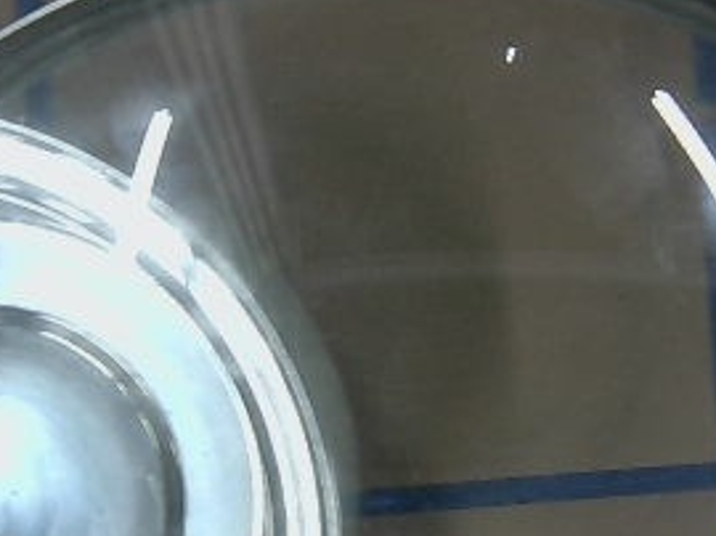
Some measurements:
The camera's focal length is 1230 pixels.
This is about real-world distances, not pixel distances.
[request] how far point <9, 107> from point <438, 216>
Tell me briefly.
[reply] The straight-line distance between point <9, 107> and point <438, 216> is 25.6 cm.
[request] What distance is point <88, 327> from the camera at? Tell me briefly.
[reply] Measured from the camera, point <88, 327> is 32.4 cm away.
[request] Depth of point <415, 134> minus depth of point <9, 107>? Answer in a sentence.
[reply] Along the viewing axis, point <415, 134> lies beyond point <9, 107> by 24.0 cm.
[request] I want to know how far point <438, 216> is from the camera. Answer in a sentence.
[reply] The estimated depth of point <438, 216> from the camera is 44.1 cm.
